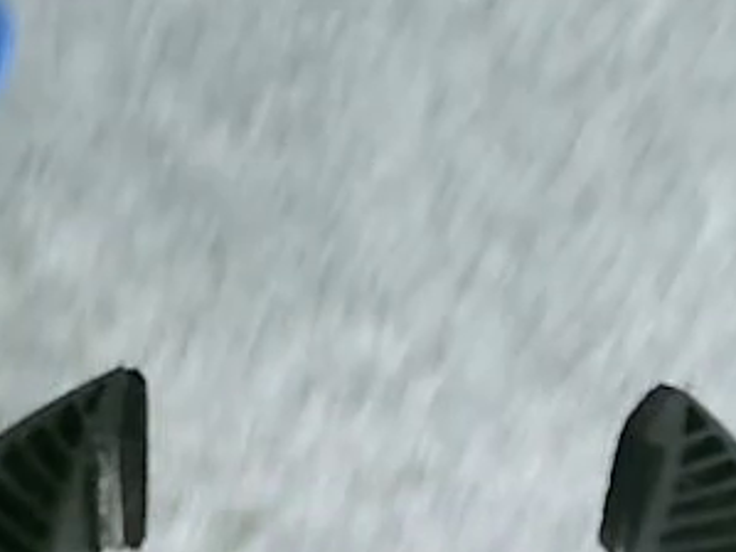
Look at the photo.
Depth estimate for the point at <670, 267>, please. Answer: 24.3 centimetres
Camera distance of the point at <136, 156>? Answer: 21.2 centimetres
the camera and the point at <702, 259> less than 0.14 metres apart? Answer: no
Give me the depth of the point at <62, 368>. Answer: 21.8 centimetres
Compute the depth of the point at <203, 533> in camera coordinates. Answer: 23.2 centimetres
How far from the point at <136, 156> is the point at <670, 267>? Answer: 11.4 centimetres
